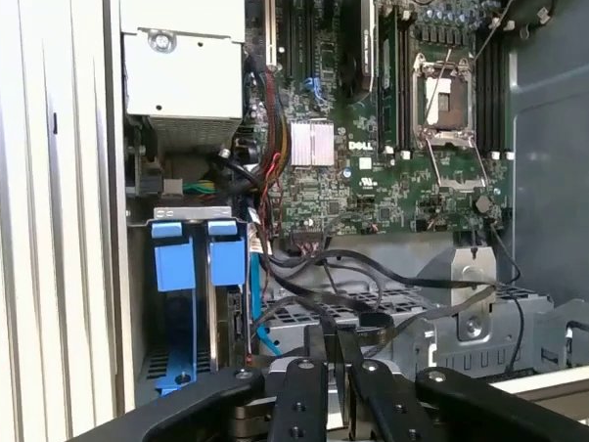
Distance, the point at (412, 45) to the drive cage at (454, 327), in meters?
0.289
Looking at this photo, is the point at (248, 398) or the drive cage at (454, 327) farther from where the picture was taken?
drive cage at (454, 327)
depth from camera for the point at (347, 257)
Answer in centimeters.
41.2
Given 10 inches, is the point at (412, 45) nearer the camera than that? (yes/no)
no
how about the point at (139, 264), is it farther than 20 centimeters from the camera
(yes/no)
yes
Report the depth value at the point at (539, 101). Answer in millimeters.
417
